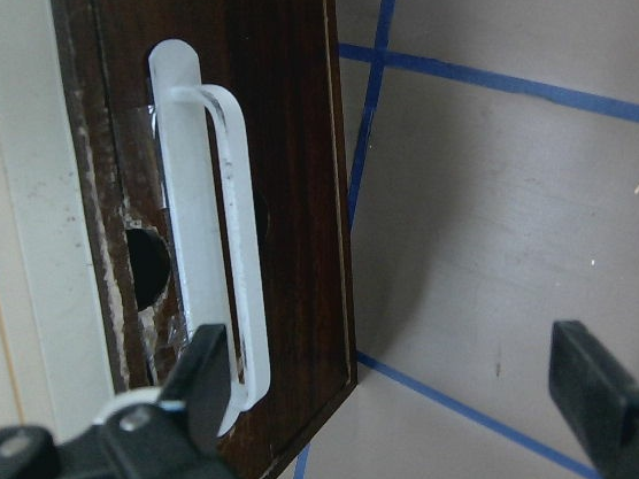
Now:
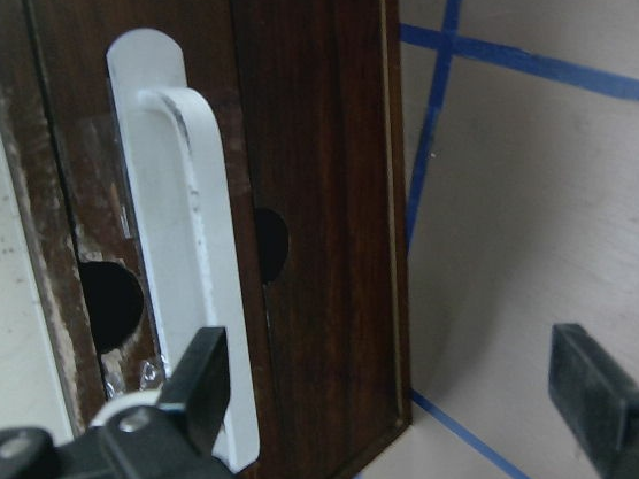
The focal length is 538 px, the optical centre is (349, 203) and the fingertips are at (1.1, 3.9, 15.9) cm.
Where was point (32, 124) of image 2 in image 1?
[97, 111]
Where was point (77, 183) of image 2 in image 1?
[126, 161]
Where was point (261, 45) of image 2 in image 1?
[246, 56]
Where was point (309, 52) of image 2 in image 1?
[279, 63]
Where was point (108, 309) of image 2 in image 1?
[143, 271]
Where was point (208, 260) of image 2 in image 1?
[237, 220]
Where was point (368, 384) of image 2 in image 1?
[325, 346]
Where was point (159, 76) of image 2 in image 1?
[185, 76]
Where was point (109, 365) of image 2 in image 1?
[145, 321]
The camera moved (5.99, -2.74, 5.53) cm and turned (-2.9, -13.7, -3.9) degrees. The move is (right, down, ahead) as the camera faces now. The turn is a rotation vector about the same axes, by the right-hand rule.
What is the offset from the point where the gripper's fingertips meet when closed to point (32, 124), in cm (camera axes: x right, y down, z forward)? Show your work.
Match in image 1: (97, 111)
Lens distortion: small
With the camera's turn undone = (97, 111) rotated by (2.9, 13.7, 3.9) degrees = (246, 79)
Disparity in x = 246 - 32 = 214 px
Pixels from centre = 246 - 349 = -103 px
Depth = (focal length × move right - pixels from centre × move ahead) / disparity = (538 × 5.99 - (-103) × 5.53) / 214 = (3222.62 - (-569.59)) / 214 = 3792.21 / 214 = 17.7 cm
Right of the camera = (x - centre x) × depth / focal length = (32 - 349) × 17.7 / 538 = -10.4 cm
Down from the camera = (y - centre y) × depth / focal length = (124 - 203) × 17.7 / 538 = -2.6 cm
Offset = (right, down, depth) - fingertips = (-10.4, -2.6, 17.7) - (1.1, 3.9, 15.9) = (-11.5, -6.5, 1.8) cm
Would closing now pinch that exact spot? no
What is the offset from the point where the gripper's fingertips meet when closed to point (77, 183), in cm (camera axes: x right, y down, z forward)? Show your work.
Match in image 1: (126, 161)
Lens distortion: small
With the camera's turn undone = (126, 161) rotated by (2.9, 13.7, 3.9) degrees = (269, 127)
Disparity in x = 269 - 77 = 192 px
Pixels from centre = 269 - 349 = -80 px
Depth = (focal length × move right - pixels from centre × move ahead) / disparity = (538 × 5.99 - (-80) × 5.53) / 192 = (3222.62 - (-442.4)) / 192 = 3665.02 / 192 = 19.1 cm
Right of the camera = (x - centre x) × depth / focal length = (77 - 349) × 19.1 / 538 = -9.7 cm
Down from the camera = (y - centre y) × depth / focal length = (183 - 203) × 19.1 / 538 = -0.7 cm
Offset = (right, down, depth) - fingertips = (-9.7, -0.7, 19.1) - (1.1, 3.9, 15.9) = (-10.8, -4.6, 3.2) cm
Would closing now pinch that exact spot? no
